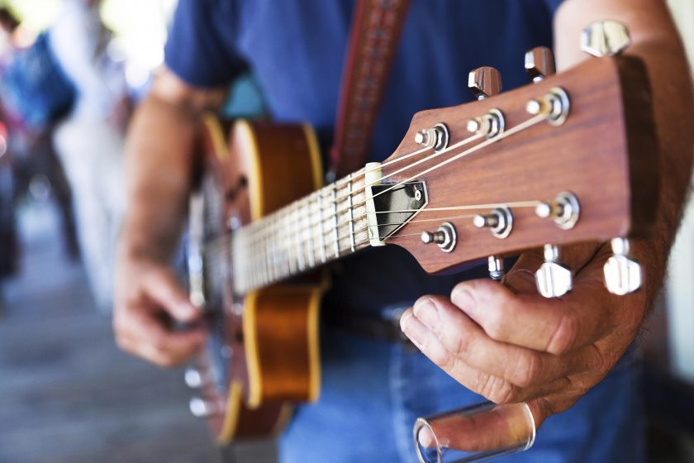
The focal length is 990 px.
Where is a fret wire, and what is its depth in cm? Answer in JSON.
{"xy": [351, 214], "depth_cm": 59.3}
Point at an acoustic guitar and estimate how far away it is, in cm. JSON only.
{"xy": [407, 206], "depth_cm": 55.1}
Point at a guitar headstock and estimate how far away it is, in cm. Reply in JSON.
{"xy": [528, 173], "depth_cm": 47.0}
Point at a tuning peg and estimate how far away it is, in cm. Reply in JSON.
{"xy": [621, 269], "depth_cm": 42.7}
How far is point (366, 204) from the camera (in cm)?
57.3
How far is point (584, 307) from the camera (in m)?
0.479
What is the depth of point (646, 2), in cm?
66.3
